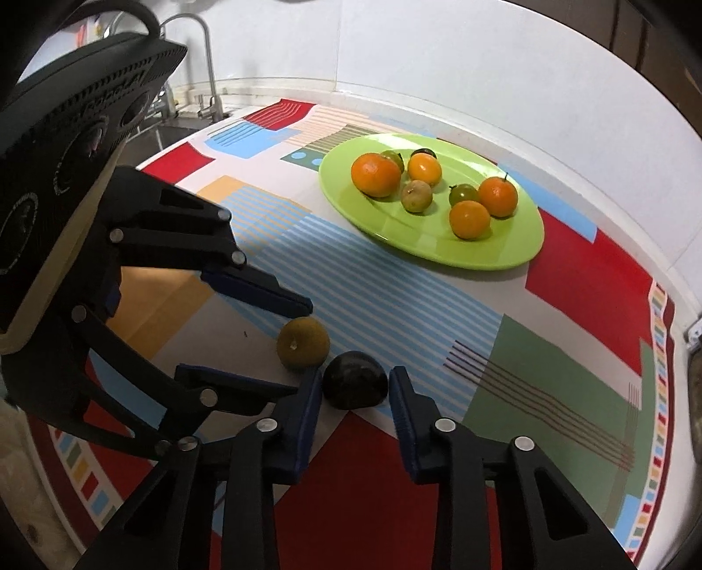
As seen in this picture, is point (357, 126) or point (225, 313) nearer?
point (225, 313)

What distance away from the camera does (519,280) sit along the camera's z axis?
185 millimetres

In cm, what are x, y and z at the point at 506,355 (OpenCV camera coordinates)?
(9.5, 3.4, 14.9)

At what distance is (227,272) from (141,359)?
57 mm

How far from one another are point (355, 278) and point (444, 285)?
61 mm

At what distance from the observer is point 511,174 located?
0.863ft

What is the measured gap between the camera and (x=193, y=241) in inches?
4.05

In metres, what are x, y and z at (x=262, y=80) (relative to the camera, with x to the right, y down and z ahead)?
(-0.178, -0.427, 0.367)

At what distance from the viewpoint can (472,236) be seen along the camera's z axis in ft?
0.605

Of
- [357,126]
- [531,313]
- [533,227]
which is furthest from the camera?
[357,126]

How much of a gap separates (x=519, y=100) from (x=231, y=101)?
1.791 ft

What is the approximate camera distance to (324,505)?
0.099 metres

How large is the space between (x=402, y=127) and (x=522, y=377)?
32.4 centimetres

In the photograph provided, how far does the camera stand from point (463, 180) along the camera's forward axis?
0.251 meters

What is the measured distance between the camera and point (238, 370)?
0.133 metres

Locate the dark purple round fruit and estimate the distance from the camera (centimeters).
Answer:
(355,380), 11.2 centimeters

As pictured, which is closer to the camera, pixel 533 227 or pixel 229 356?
pixel 229 356

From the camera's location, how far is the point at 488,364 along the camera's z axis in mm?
145
